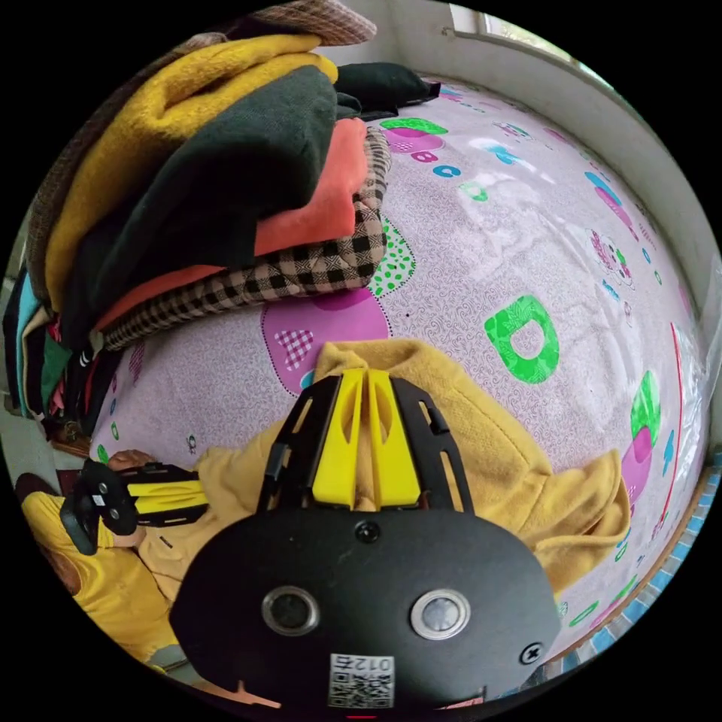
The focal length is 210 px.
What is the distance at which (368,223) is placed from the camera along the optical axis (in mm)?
155

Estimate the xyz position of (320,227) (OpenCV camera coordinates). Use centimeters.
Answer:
(-3.2, -10.4, 13.7)

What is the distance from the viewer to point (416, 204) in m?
0.240

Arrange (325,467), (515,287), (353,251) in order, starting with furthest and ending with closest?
(515,287), (353,251), (325,467)

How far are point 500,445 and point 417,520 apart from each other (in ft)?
0.448

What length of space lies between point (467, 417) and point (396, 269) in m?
0.177

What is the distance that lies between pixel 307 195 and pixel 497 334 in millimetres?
219

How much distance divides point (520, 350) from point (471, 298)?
8.0cm

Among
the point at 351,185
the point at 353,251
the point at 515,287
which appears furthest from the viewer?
the point at 515,287

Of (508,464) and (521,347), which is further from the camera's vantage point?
(521,347)

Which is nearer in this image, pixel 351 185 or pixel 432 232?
pixel 351 185

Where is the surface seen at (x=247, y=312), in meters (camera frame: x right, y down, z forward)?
(-0.153, -0.070, 0.249)

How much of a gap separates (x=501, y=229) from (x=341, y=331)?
0.865 ft

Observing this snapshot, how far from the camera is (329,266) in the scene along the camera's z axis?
176mm

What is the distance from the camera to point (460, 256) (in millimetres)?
220

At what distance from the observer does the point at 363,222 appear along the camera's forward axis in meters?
0.155

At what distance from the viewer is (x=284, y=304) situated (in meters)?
0.245

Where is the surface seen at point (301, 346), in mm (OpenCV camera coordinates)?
(-68, -22, 230)

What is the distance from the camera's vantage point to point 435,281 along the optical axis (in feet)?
0.720

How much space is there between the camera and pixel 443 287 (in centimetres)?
21.7

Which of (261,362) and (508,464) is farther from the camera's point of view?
(261,362)

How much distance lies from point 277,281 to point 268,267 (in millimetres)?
17

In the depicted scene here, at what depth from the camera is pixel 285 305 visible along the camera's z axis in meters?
0.244
